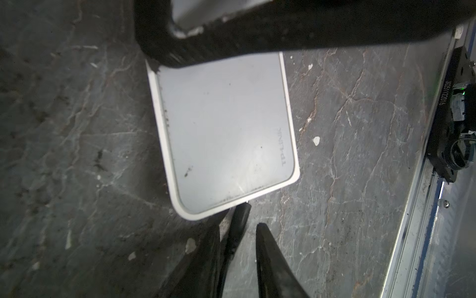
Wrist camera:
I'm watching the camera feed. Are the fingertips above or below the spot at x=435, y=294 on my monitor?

above

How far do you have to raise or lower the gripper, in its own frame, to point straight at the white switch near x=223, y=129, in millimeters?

57 up

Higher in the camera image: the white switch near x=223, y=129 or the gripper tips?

the white switch near x=223, y=129

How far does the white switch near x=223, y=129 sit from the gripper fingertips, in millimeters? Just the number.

58

